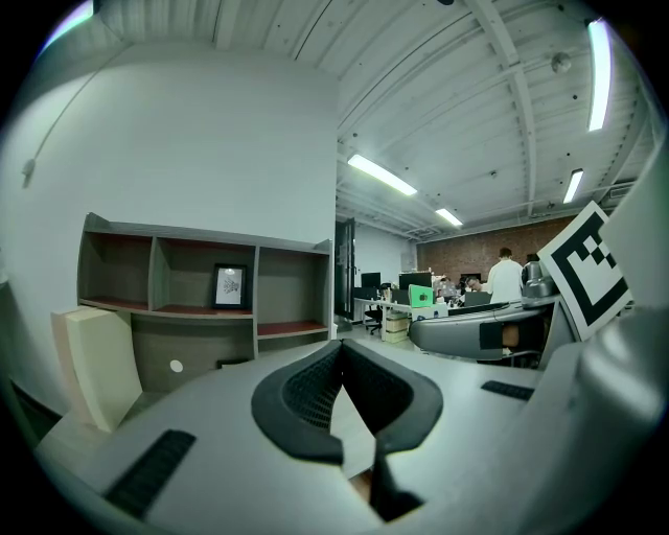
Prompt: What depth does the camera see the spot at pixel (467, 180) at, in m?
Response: It's about 2.082 m away.

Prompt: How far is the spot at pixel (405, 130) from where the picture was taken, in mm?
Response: I'd say 1402 mm.

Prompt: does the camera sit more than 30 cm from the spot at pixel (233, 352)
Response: Yes.

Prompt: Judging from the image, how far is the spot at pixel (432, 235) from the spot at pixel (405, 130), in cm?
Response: About 403.6 cm.

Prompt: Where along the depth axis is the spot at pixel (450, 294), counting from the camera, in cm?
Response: The spot at pixel (450, 294) sits about 209.4 cm away.

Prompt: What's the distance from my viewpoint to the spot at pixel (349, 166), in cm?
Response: 208.4 cm from the camera.

